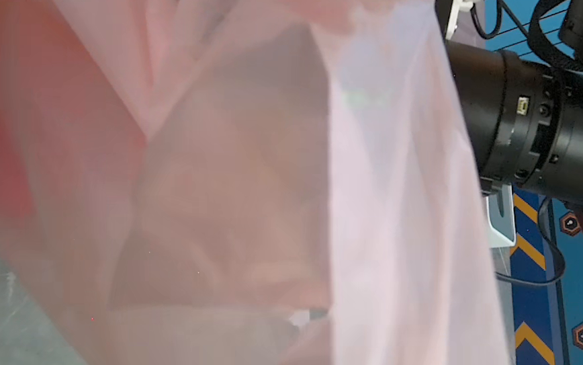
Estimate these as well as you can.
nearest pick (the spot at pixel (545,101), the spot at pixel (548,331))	the spot at pixel (545,101)
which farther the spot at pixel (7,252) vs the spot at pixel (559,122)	the spot at pixel (7,252)
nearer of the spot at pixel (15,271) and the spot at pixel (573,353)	the spot at pixel (15,271)
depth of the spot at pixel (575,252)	78.9 cm
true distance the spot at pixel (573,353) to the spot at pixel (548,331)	5.3 cm
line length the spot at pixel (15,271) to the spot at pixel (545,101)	24.2 cm
